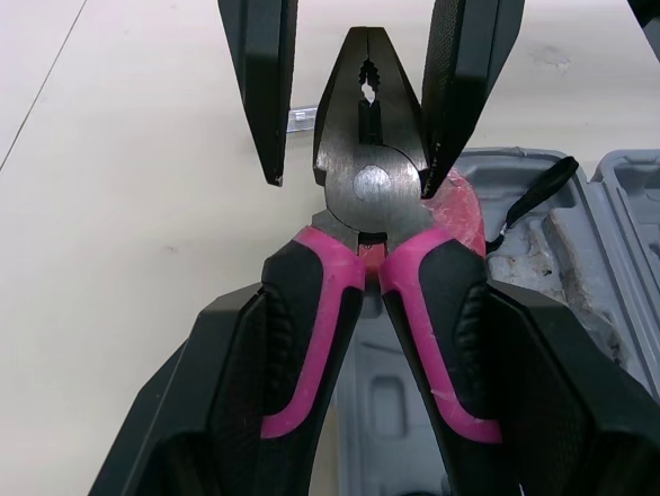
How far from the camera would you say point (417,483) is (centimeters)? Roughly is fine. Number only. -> 15
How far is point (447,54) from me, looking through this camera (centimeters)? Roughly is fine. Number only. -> 10
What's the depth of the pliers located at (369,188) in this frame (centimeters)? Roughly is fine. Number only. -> 10
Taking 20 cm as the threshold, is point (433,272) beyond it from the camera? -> nope
